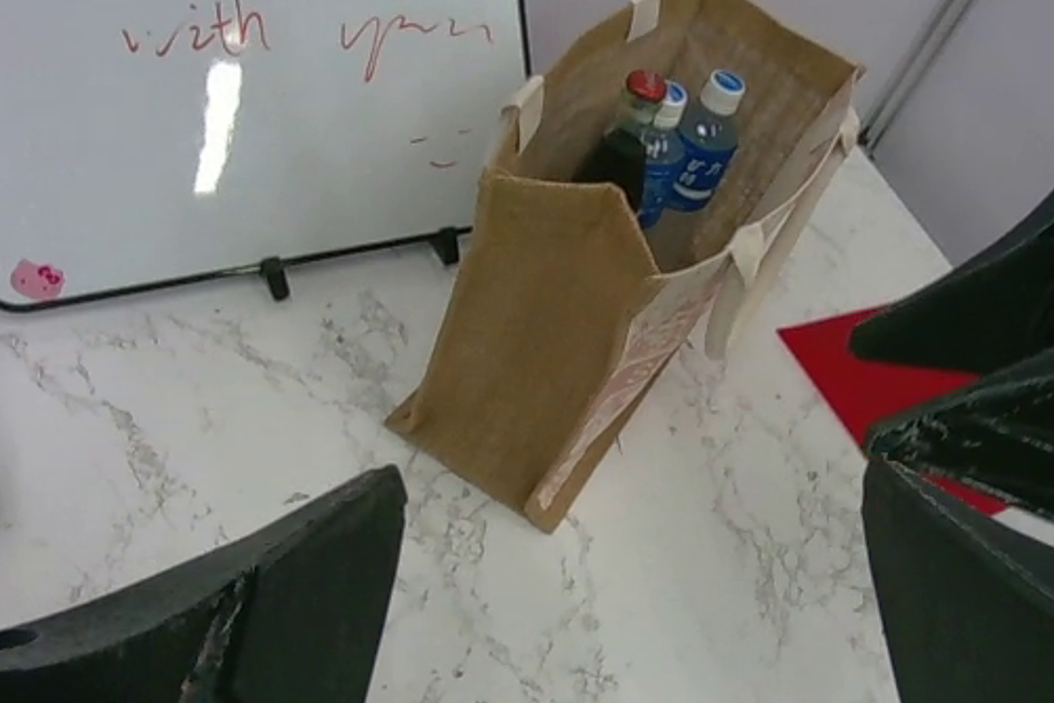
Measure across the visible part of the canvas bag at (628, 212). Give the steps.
Real span: about 41.1 cm
Edges: (460, 474), (759, 8)
Span in pixels = sqrt((759 - 460)^2 + (474 - 8)^2) = 554 px
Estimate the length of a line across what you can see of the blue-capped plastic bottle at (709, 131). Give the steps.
Real span: about 11.9 cm
Edges: (699, 211), (718, 69)
Span in pixels = sqrt((718 - 699)^2 + (211 - 69)^2) = 143 px
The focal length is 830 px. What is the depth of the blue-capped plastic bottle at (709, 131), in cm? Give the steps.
Distance from the camera = focal length * real span / span in pixels = 830 * 11.9 / 143 = 69.1 cm
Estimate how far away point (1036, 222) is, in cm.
30.7
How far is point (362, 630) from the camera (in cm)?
12.6
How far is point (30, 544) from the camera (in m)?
0.477
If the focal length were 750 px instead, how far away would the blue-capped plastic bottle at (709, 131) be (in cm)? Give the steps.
Distance from the camera = focal length * real span / span in pixels = 750 * 11.9 / 143 = 62.4 cm
